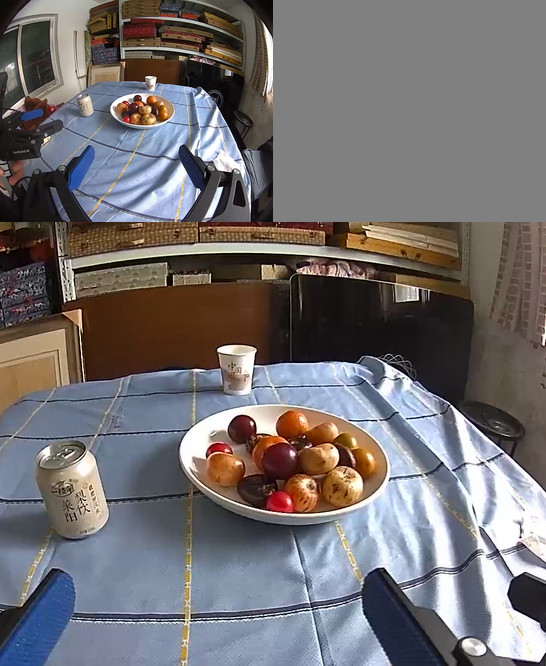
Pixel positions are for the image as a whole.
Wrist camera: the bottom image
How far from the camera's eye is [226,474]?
37.8 centimetres

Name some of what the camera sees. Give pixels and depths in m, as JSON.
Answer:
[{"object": "white bowl", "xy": [372, 492], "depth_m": 0.371}, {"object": "drink can", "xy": [73, 489], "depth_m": 0.289}, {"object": "paper cup", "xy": [235, 369], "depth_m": 0.639}]

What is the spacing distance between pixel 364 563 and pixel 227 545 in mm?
135

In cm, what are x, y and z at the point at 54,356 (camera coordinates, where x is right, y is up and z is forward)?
(-85.9, 37.6, 119.9)

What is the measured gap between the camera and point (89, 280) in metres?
1.217

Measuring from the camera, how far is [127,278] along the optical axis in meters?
1.263

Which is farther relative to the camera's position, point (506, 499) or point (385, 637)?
point (506, 499)

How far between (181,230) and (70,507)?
1287mm

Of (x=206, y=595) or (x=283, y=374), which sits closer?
(x=206, y=595)

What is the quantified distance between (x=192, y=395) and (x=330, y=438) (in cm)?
31.9

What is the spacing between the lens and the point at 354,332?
143.2cm

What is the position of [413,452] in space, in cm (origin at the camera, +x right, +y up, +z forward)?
(21.6, -0.9, 51.2)

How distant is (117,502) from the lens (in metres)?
0.377

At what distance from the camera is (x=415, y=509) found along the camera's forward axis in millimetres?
397

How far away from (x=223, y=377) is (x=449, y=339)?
4.459 feet

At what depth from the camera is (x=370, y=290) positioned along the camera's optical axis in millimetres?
1370

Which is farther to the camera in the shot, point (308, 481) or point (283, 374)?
point (283, 374)

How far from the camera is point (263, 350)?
1474 mm
